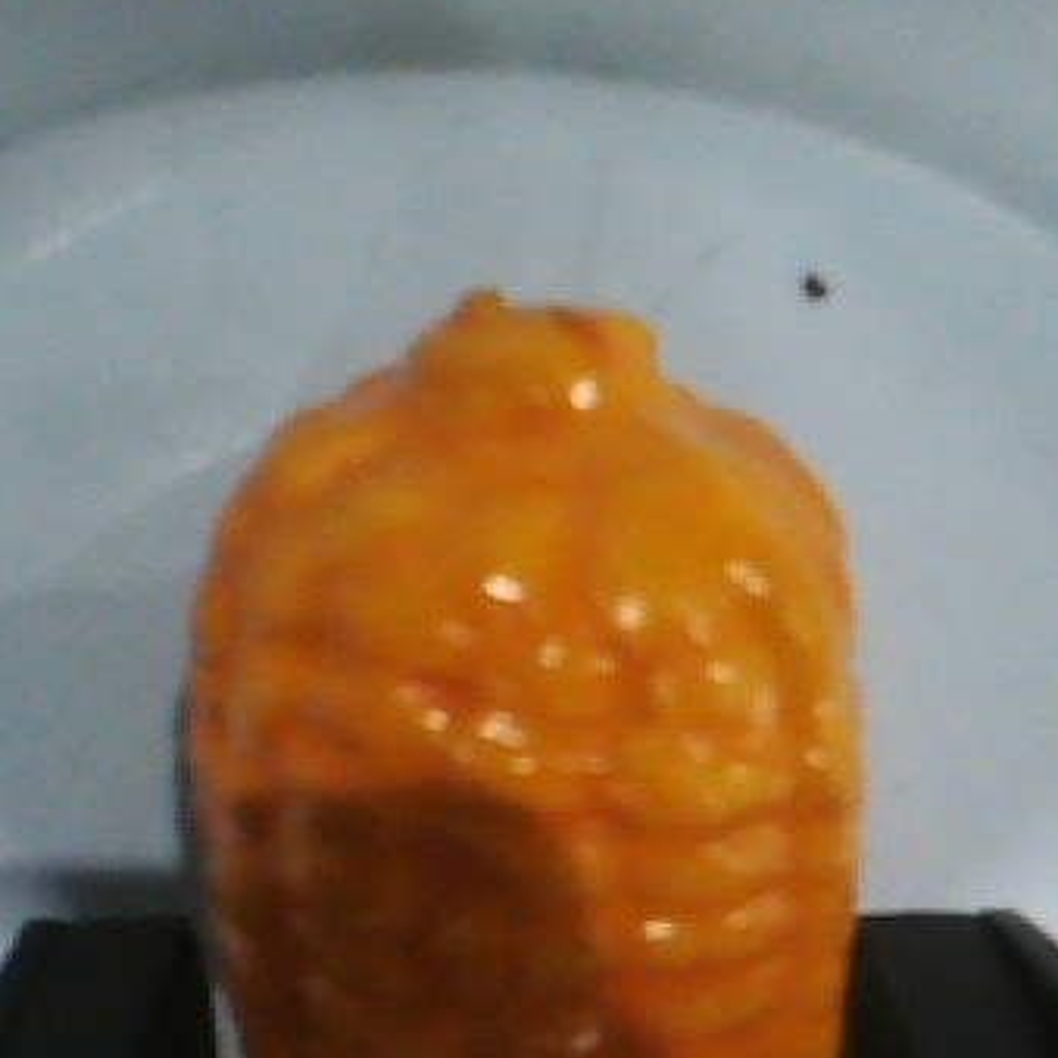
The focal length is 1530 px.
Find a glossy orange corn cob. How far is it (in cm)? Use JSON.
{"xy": [529, 697], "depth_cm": 9.3}
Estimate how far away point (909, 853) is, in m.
0.136
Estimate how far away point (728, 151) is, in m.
0.113
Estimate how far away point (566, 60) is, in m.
0.116
